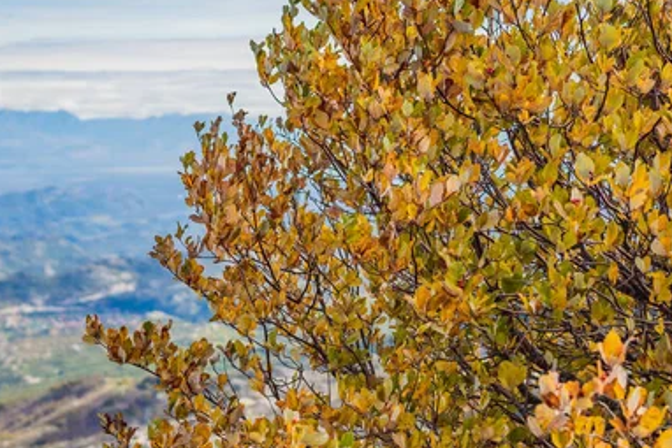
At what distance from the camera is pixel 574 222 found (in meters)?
4.23

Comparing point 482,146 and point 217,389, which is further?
point 217,389

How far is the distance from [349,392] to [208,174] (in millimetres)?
1799

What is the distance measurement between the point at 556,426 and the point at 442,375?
2.30 metres

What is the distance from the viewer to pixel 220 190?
18.6ft

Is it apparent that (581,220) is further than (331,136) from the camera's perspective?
No

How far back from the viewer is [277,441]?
4.65 m

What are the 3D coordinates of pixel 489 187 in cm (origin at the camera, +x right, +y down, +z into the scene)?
(97, -23, 540)

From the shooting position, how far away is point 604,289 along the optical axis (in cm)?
514

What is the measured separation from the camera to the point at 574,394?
10.8 ft

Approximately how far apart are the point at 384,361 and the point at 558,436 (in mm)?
2224

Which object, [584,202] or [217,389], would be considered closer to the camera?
[584,202]

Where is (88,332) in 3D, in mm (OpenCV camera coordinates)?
(-1850, 814, 6144)

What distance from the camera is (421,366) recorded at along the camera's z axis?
18.0ft

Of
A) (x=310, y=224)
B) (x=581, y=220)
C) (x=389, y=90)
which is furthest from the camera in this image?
(x=310, y=224)

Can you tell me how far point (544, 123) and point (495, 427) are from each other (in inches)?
71.0

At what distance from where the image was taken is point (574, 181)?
506cm

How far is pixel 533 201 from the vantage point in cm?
455

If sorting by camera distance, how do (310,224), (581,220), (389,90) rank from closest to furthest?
(581,220) → (389,90) → (310,224)

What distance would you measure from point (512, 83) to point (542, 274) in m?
1.52

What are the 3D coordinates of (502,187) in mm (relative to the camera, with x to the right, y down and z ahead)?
(959, -211, 4946)

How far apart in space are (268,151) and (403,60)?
1.77 metres

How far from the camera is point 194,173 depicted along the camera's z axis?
583cm
